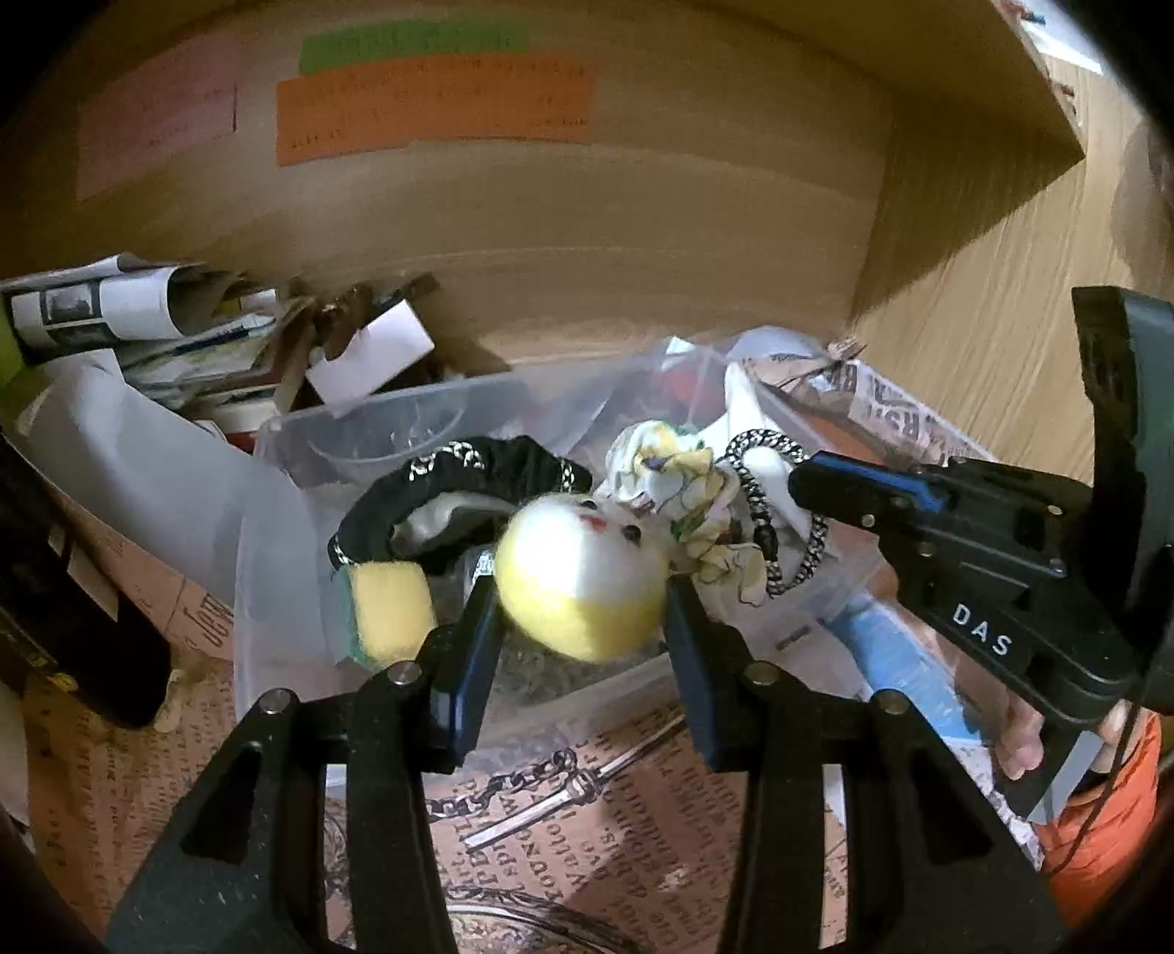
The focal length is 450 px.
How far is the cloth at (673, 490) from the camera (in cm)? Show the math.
Actual size ≈ 7.6 cm
Opposite edges: (620, 433), (765, 590)
Size in pixels = √((765 - 620)² + (590 - 433)²) = 214 px
Depth = focal length × actual size / size in pixels = 450 × 7.6 / 214 = 16.0 cm
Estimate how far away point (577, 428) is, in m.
0.287
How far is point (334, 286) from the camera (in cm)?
25.2
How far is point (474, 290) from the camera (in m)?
0.295
